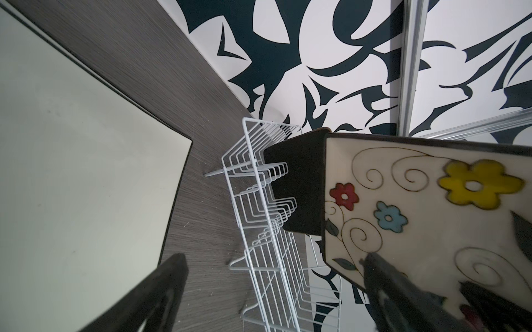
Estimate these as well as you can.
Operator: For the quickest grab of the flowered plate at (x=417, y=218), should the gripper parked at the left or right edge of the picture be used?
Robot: right
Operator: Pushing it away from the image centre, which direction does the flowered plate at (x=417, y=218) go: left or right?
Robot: right
